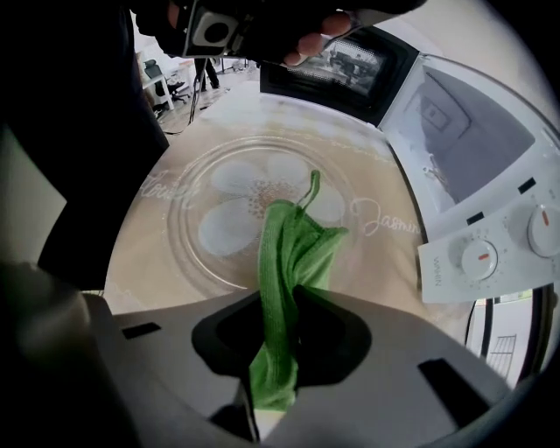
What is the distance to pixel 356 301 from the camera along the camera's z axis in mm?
71

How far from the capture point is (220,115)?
0.780 feet

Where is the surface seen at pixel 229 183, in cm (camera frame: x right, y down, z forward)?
(-6.8, -5.1, 16.2)

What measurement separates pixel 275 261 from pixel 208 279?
7.6 cm

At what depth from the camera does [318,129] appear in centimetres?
24.2

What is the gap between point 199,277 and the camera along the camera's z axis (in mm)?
116

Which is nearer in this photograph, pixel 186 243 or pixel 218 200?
pixel 186 243

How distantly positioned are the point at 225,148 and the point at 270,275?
0.204 metres

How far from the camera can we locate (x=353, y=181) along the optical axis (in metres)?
0.188

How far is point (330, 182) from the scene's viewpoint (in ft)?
0.590

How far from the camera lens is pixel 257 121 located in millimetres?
233

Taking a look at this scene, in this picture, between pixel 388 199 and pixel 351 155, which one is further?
pixel 351 155

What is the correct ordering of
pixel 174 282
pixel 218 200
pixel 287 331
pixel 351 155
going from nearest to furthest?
pixel 287 331 → pixel 174 282 → pixel 218 200 → pixel 351 155

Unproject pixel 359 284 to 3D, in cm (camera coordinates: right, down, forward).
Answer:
(8.6, 7.0, 12.7)

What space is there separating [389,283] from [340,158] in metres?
0.205

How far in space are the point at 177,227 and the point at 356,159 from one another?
0.300 metres

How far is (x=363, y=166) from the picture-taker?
20.8cm

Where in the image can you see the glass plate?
(188, 211)
